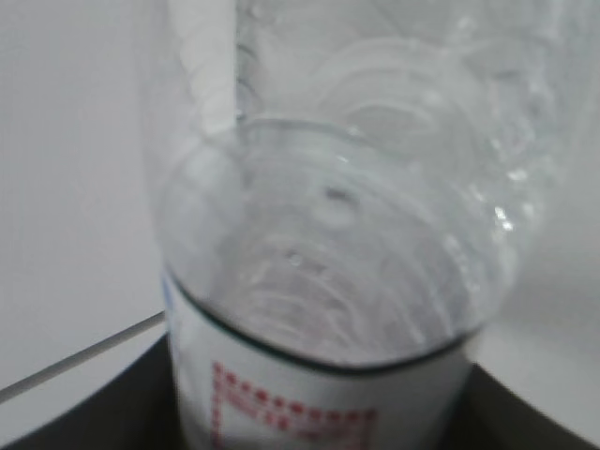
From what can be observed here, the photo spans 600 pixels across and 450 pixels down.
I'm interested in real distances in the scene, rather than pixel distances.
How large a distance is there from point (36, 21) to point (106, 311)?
19.6 centimetres

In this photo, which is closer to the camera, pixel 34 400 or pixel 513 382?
pixel 513 382

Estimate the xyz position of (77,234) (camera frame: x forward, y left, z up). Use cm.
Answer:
(30.6, 14.7, -1.7)

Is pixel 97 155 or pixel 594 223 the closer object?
pixel 594 223

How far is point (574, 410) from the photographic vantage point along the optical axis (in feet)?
0.693

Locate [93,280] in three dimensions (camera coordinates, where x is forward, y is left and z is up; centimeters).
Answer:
(31.0, 13.8, -4.7)

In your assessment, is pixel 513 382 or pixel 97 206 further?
pixel 97 206

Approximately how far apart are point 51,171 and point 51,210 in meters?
0.025

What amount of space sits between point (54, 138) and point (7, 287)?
0.097 m

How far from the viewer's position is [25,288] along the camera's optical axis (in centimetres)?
28.7

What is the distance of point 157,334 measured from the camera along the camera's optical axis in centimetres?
33.3

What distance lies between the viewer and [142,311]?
1.075ft

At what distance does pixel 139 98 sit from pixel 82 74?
0.129 ft

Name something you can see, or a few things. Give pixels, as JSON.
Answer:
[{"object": "bottle", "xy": [328, 280]}]

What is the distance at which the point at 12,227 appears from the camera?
0.285 m

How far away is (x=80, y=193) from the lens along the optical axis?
0.310 meters

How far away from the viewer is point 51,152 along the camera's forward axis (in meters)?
0.301

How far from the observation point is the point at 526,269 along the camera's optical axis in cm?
20.8
